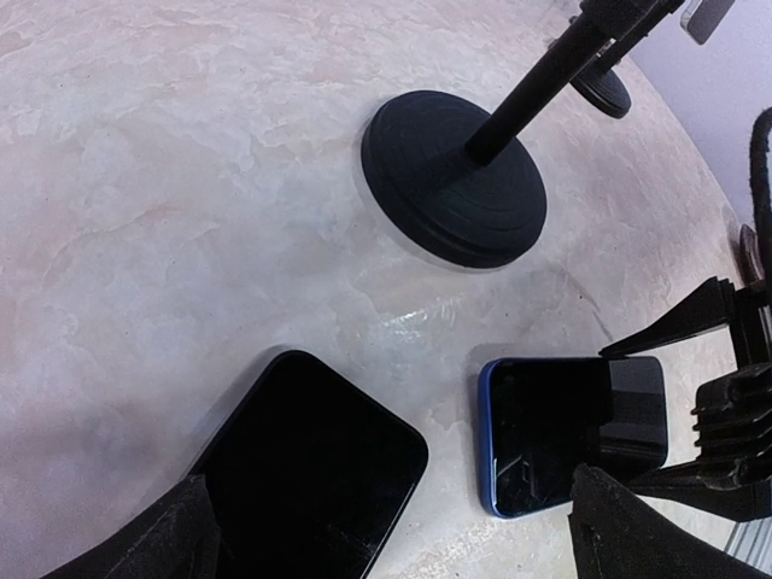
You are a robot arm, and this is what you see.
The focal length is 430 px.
Prompt: How far must the arm move sideways so the gripper is aligned with the blue-edged phone at (x=556, y=415) in millimetres? A rough figure will do.
Response: Right: 80 millimeters.

Prompt: How far must the end effector move forward until its tips are level with the blue-edged phone at (x=556, y=415) in millimetres? A rough figure will do.
Response: Around 79 millimeters.

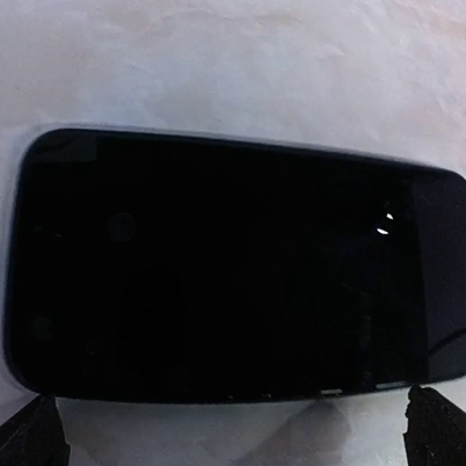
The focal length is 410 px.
Prompt: How far must the arm move sideways so the gripper is aligned with the black phone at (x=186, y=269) in millimetres? A rough figure will do.
Response: Left: 13 millimeters.

Prompt: How far must the end effector move forward until its tips are level with the black phone in millimetres? A rough figure will do.
Response: Around 29 millimeters.

